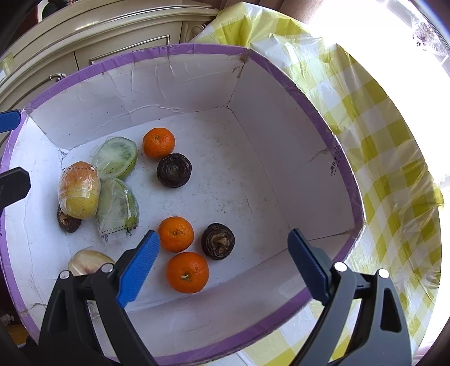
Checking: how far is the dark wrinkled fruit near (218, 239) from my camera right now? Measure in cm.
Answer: 17.6 cm
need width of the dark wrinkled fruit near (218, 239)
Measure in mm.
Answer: 35 mm
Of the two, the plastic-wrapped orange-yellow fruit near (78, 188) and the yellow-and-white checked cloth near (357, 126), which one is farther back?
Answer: the yellow-and-white checked cloth
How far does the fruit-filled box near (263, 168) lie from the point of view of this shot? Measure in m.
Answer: 0.244 m
